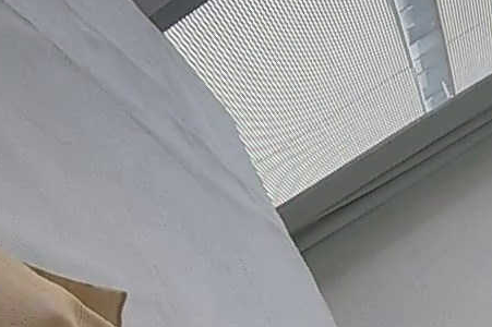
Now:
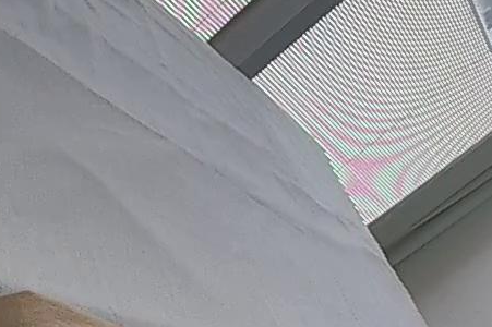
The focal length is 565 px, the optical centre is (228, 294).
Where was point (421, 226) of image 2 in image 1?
[317, 221]
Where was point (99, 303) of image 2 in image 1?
out of view
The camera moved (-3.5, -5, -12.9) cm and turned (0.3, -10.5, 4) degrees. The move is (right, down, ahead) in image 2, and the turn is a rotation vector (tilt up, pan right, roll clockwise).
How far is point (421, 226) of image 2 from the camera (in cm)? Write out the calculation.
In image 1: (317, 221)
Lens distortion: too large to triangulate
Depth by eye ≈ 207.1 cm
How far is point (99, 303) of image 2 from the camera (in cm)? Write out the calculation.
In image 1: out of view, so can't triangulate
Depth by eye ≈ 33.3 cm
